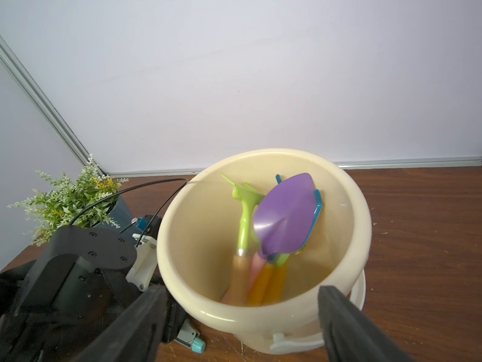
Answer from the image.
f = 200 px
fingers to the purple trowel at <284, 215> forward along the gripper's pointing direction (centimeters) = 15.8
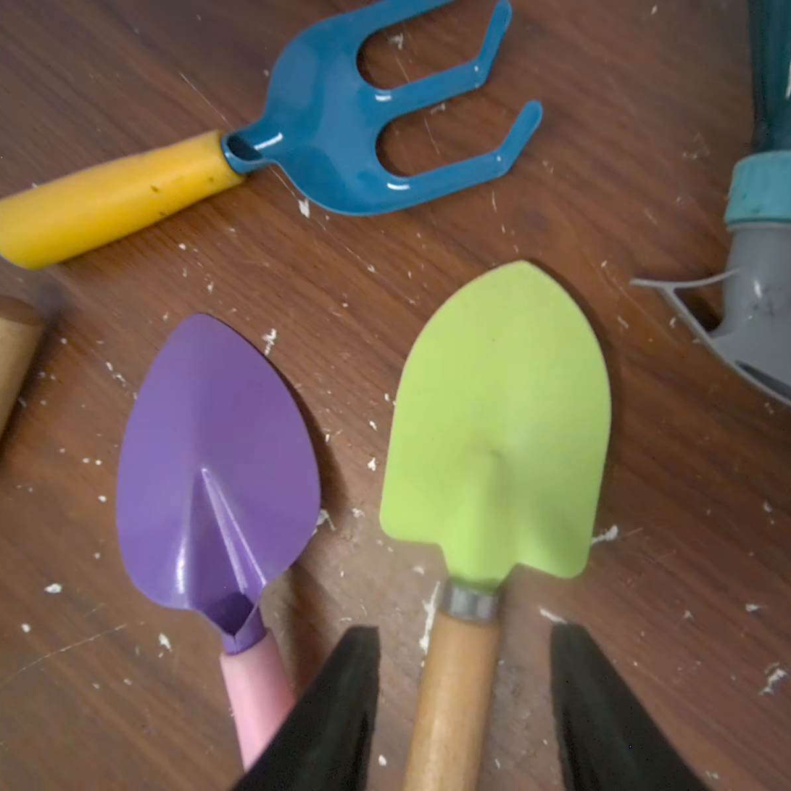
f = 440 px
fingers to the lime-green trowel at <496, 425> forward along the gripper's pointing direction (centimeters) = 8.1
